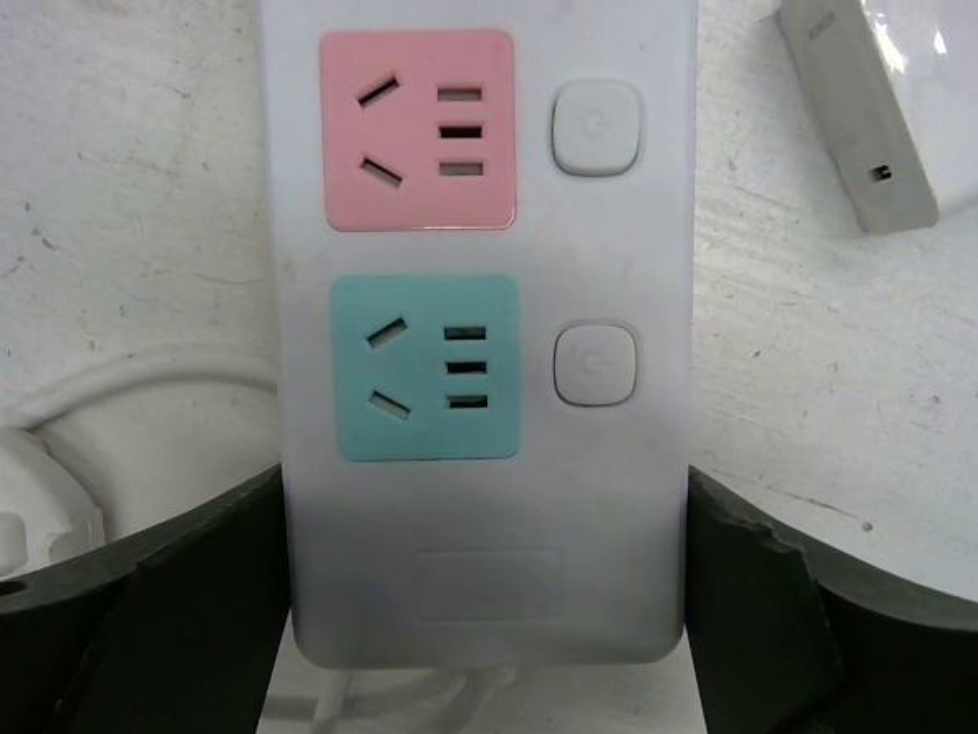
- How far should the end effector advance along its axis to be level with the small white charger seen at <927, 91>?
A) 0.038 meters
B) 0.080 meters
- A
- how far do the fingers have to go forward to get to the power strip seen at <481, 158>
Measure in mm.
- 25 millimeters.
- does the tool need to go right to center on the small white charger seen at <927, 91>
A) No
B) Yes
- B
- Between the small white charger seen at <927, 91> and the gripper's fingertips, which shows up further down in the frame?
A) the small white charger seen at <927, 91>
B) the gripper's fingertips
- B
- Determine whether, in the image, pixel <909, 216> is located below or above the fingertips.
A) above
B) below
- A
